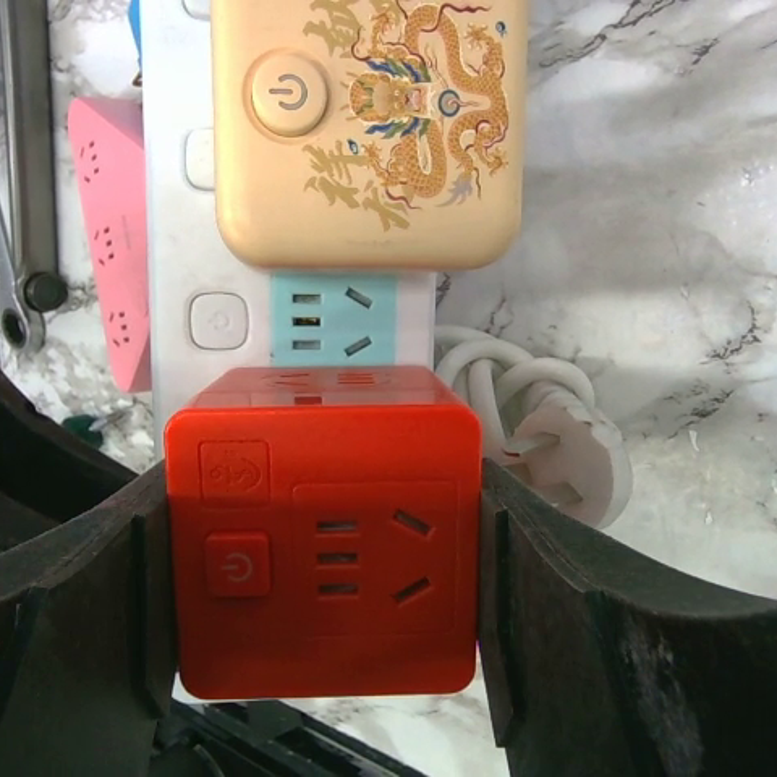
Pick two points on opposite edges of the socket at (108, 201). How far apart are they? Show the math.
Physical size ≈ 14.0 cm
Edges: (103, 99), (119, 385)
Size in the image = √((119 - 103)² + (385 - 99)²) = 286 px
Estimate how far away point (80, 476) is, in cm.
19.2
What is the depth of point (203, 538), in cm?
11.7
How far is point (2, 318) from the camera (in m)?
0.438
